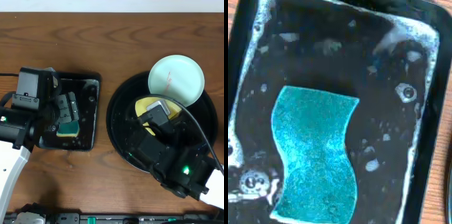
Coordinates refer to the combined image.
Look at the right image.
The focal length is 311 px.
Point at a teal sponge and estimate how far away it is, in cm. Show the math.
Location: (314, 157)
Edge pixels: (313, 223), (316, 89)
Size in pixels = sqrt((316 - 313)**2 + (223 - 89)**2) = 134 px
True size ~ 12.3 cm
Depth = focal length * true size / size in pixels = 311 * 12.3 / 134 = 28.5 cm
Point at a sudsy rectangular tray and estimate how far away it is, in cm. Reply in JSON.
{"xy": [228, 115], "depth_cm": 26.5}
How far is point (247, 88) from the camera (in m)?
0.273
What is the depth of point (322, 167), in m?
0.287
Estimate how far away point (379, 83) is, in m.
0.302
